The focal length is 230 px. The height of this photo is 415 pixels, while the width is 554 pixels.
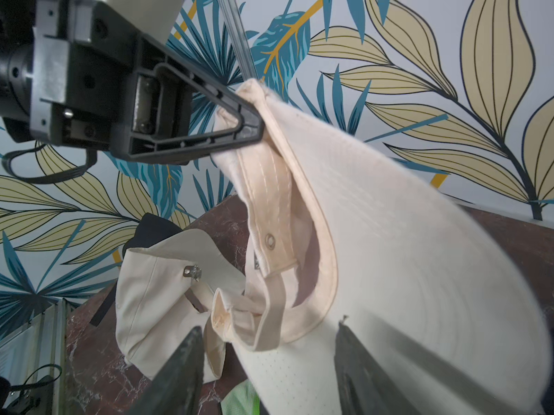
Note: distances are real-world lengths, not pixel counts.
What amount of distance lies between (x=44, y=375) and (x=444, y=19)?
2.923 ft

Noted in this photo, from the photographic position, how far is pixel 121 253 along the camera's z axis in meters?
0.637

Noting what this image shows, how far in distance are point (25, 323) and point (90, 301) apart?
172 mm

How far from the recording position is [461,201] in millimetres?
479

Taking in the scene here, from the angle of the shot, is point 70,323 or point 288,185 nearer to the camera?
point 288,185

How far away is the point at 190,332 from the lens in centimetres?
8.8

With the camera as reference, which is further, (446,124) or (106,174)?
(106,174)

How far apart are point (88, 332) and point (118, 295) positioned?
260 mm

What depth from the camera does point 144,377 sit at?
0.374 meters

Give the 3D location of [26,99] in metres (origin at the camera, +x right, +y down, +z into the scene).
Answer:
(-0.156, -0.063, 0.137)

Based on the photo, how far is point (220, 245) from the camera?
56.2cm

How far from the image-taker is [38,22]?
0.104 meters

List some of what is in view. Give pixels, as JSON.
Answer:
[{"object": "small metal eyelet", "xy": [269, 239]}]

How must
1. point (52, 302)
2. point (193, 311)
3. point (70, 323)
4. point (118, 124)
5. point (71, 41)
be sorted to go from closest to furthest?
1. point (71, 41)
2. point (118, 124)
3. point (193, 311)
4. point (70, 323)
5. point (52, 302)

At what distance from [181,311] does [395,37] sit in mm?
571

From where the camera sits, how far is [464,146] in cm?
43.0

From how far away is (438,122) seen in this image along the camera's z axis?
43.9 cm

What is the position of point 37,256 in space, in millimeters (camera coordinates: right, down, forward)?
(-559, 107, 522)
